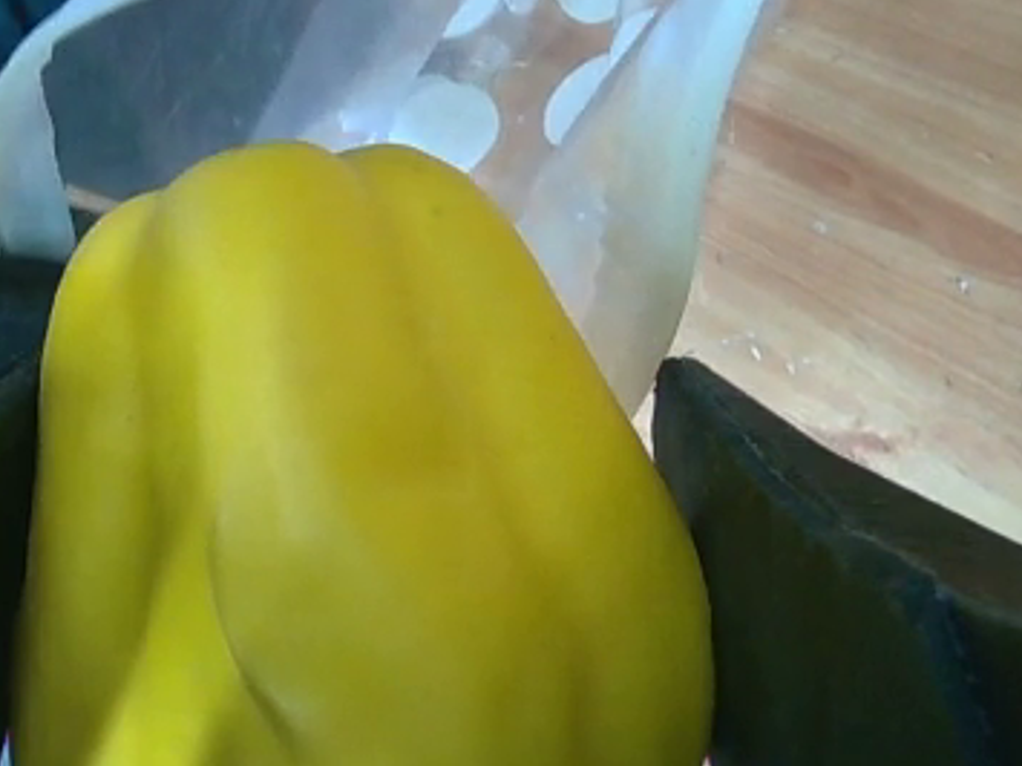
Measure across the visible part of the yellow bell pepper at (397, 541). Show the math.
Actual size: about 6.6 cm
Endpoints: (33, 541), (689, 541)
Size in the image = 689 - 33 = 656 px
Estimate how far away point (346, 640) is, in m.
0.093
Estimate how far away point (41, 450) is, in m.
0.119
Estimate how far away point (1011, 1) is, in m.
0.279
